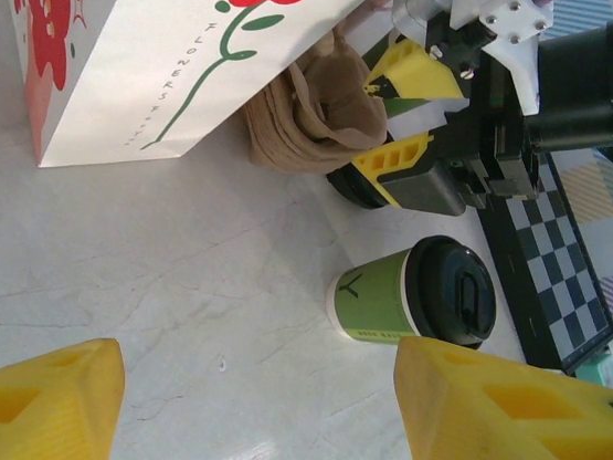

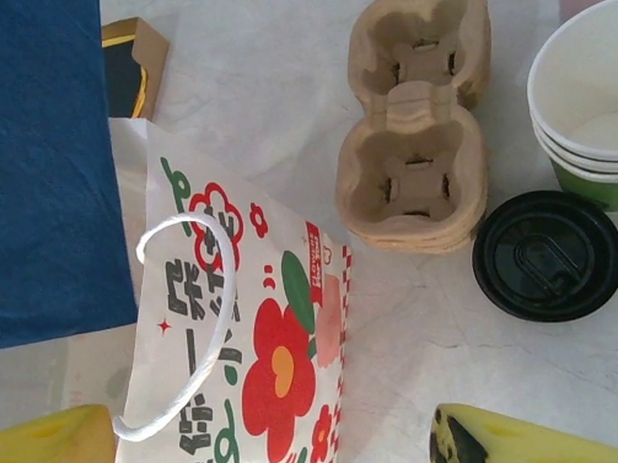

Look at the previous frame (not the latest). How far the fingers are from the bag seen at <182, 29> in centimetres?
14.4 cm

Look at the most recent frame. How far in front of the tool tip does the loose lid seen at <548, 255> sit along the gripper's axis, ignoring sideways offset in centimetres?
23.5 cm

